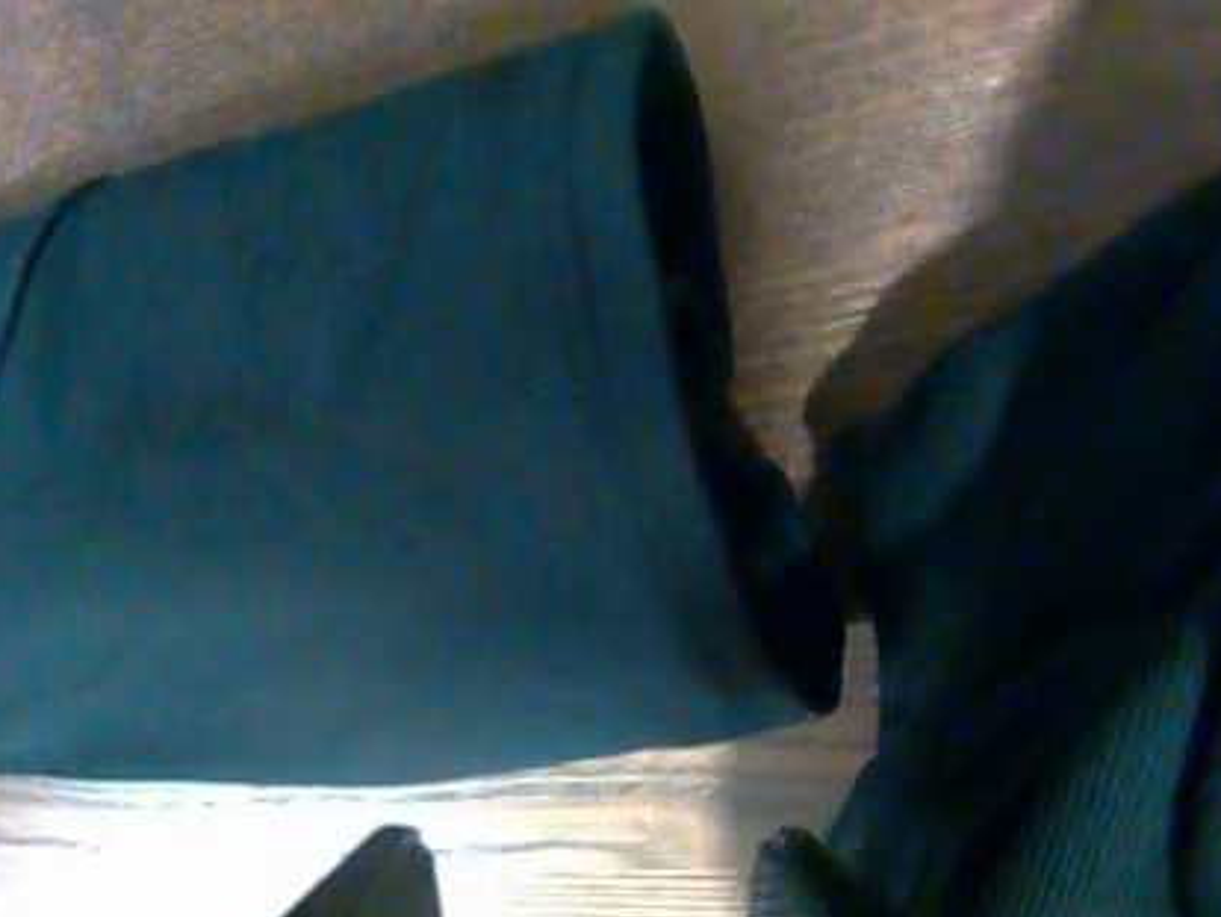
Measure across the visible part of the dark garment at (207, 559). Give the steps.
Actual size ≈ 9.6 cm
Opposite edges: (103, 183), (269, 779)
Size in the image = sqrt((269 - 103)^2 + (779 - 183)^2) = 619 px
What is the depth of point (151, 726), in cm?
15.7
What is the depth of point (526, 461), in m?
0.113
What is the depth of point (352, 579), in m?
0.126
